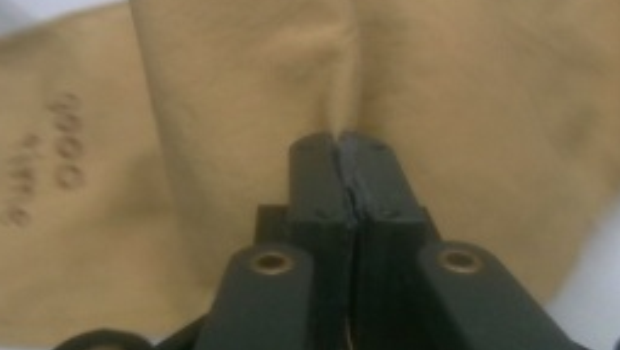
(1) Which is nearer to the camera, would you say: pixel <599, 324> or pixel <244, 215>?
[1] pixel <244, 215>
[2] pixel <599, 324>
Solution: 1
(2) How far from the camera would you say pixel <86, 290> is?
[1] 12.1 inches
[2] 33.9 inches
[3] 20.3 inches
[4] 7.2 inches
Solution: 4
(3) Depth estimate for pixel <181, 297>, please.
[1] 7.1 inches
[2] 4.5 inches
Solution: 1
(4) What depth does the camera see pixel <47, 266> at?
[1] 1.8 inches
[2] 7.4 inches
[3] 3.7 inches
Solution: 2
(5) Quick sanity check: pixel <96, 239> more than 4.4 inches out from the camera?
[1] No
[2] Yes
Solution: 2
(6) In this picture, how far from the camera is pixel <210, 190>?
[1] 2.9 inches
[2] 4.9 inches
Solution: 2
